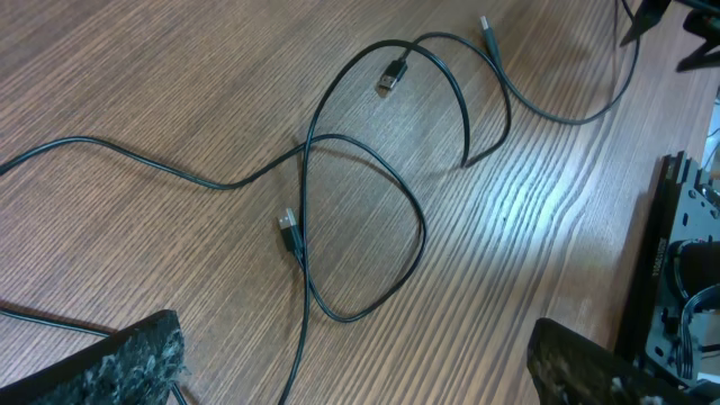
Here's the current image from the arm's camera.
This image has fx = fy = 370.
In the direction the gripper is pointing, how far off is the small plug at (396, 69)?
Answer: 0.26 meters
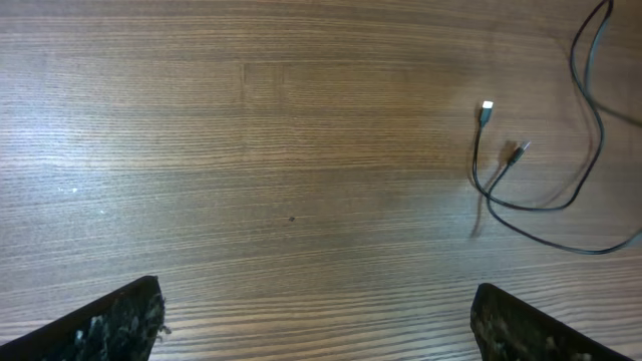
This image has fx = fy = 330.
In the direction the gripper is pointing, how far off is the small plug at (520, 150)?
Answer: 0.28 meters
